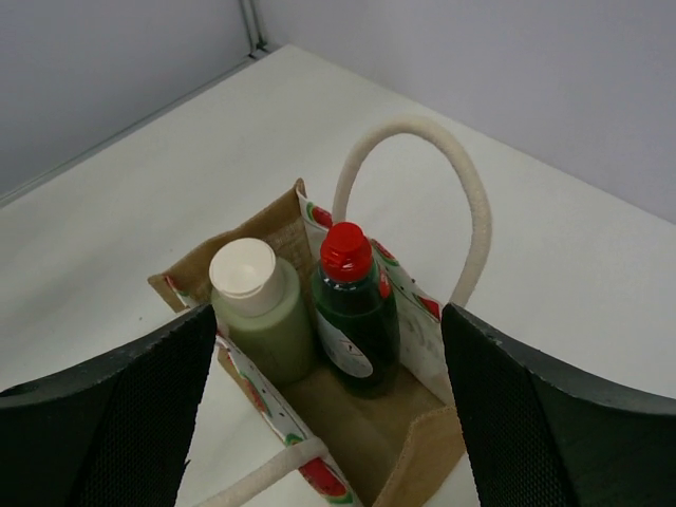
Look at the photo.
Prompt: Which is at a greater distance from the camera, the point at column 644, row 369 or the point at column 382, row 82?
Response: the point at column 382, row 82

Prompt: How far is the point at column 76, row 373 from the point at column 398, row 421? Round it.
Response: about 32 cm

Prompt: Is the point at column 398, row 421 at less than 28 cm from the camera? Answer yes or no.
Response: no

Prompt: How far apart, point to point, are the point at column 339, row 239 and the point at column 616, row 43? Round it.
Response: about 38 cm

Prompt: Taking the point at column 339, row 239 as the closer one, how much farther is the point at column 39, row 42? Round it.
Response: about 35 cm

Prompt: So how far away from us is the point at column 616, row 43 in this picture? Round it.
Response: about 40 cm

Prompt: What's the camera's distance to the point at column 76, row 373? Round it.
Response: about 9 cm

